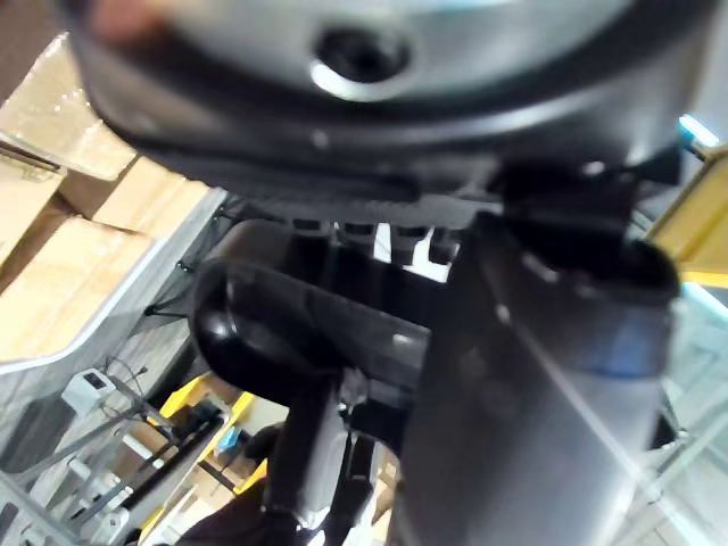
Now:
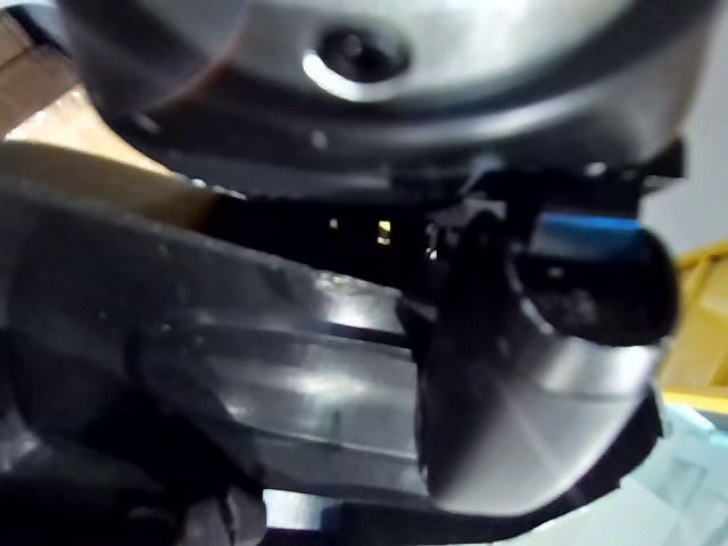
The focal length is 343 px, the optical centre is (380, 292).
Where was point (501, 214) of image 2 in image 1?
on the gripper
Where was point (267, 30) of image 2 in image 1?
on the gripper
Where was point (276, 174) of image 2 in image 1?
on the gripper
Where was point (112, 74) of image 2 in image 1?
on the gripper
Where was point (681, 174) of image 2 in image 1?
on the gripper
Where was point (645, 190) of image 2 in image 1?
on the gripper
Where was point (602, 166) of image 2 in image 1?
on the gripper
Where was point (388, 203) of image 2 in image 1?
on the gripper
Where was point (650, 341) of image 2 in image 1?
on the gripper
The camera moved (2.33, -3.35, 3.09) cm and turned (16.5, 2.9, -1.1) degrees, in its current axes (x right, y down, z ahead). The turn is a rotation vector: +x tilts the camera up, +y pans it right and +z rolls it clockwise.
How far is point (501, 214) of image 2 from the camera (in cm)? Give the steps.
Same point in image 1: it moves with the camera, so can't triangulate
Depth ≈ 5.7 cm
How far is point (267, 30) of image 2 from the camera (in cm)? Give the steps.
Same point in image 1: it moves with the camera, so can't triangulate
Depth ≈ 3.9 cm
